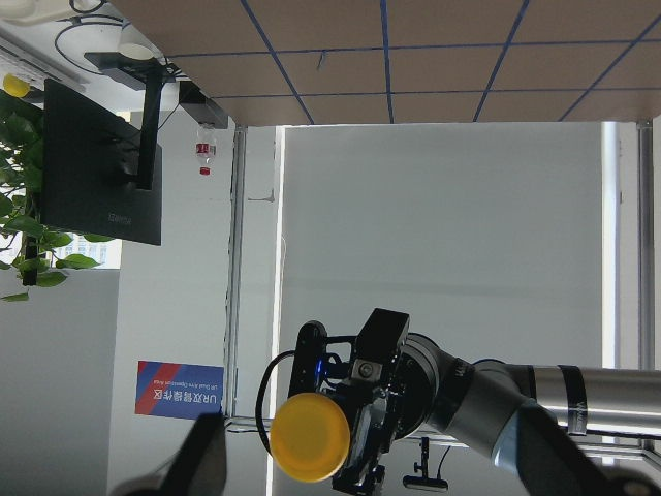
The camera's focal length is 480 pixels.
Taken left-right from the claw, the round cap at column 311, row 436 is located 0.9 in to the left.
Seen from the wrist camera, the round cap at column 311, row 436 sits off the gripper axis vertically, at 1.9 in down.
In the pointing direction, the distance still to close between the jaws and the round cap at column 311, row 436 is 3.2 in.
